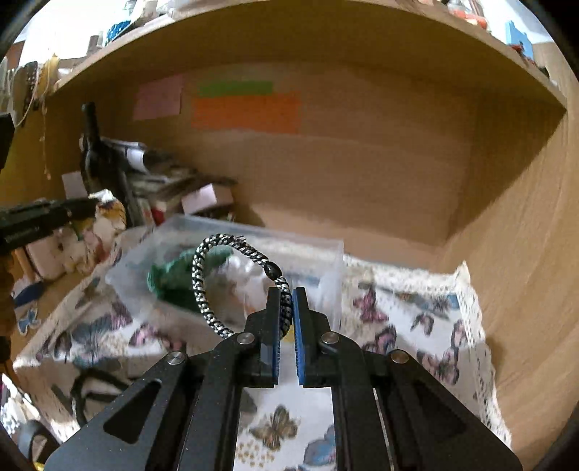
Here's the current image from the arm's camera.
Would you say the spot at pixel [102, 304] sits under 10 centimeters away from the camera?
A: Yes
B: No
B
For my depth test, please say which of the butterfly tablecloth near [415, 319] and the spot at pixel [272, 277] is the farther object.
A: the spot at pixel [272, 277]
B: the butterfly tablecloth near [415, 319]
B
Distance of the spot at pixel [398, 325] from the lens?
A: 24.1 centimeters
B: 43.9 centimeters
A
the camera and the spot at pixel [343, 363] more than 9 centimeters apart?
A: No
B: Yes
A
How far is it from the butterfly tablecloth near [415, 319] over to the spot at pixel [398, 325]?
A: 2.7 centimeters
B: 4.2 centimeters
C: 10.1 centimeters
D: 6.5 centimeters
A
